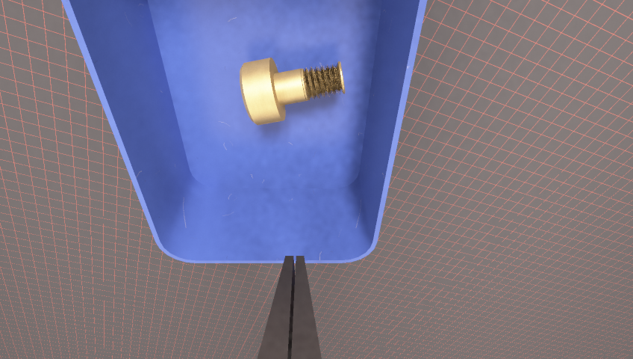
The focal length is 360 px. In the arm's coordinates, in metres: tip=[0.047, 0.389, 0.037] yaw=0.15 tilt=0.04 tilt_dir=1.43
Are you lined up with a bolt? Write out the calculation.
Bolt: pixel (282, 88)
Where the gripper would land: (300, 92)
Error right in the image ≈ -0.011 m
Error up in the image ≈ 0.003 m
Image right, in the arm's axes = (cos(yaw), sin(yaw)) = (cos(0.15), sin(0.15)) = (0.989, 0.149)
Image up, in the arm's axes = (-sin(yaw), cos(yaw)) = (-0.149, 0.989)
Move = error right × image right + error up × image up = -0.011 × (0.989, 0.149) + 0.003 × (-0.149, 0.989) = (-0.011, 0.001) m
Target = tip + move = (0.047, 0.389) + (-0.011, 0.001) = (0.036, 0.390) m
Distance to move = √((-0.011)² + 0.001²) = 0.011 m
Lined up (within 0.02 m)? 0.011 < 0.02, so yes
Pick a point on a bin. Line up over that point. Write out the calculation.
Bin: pixel (238, 164)
Where the gripper would land: (300, 92)
Error right in the image ≈ -0.052 m
Error up in the image ≈ -0.073 m
Image right, in the arm's axes = (cos(yaw), sin(yaw)) = (cos(0.15), sin(0.15)) = (0.989, 0.149)
Image up, in the arm's axes = (-sin(yaw), cos(yaw)) = (-0.149, 0.989)
Move = error right × image right + error up × image up = -0.052 × (0.989, 0.149) + (-0.073) × (-0.149, 0.989) = (-0.041, -0.080) m
Target = tip + move = (0.047, 0.389) + (-0.041, -0.080) = (0.006, 0.309) m
Distance to move = √((-0.041)² + (-0.080)²) = 0.090 m
Lined up before the move (within 0.02 m)? 0.090 ≥ 0.02, so no
